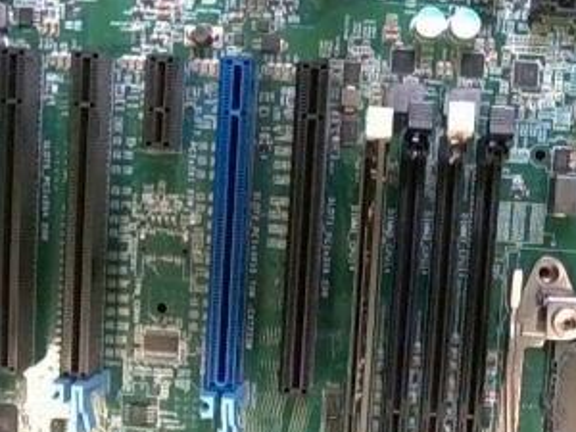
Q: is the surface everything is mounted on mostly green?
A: yes, it's mostly green.
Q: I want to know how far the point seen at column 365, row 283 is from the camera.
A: 0.206 m
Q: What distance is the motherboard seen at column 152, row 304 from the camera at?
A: 0.213 m
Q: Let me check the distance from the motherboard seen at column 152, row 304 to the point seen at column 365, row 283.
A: 0.060 m
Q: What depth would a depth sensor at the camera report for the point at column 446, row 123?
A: 0.201 m
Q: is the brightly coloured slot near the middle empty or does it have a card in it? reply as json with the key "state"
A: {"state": "empty"}
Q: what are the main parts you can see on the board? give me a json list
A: ["blue expansion slot", "black expansion slots", "memory slots", "round silver capacitors", "small chips", "metal bracket with a screw"]
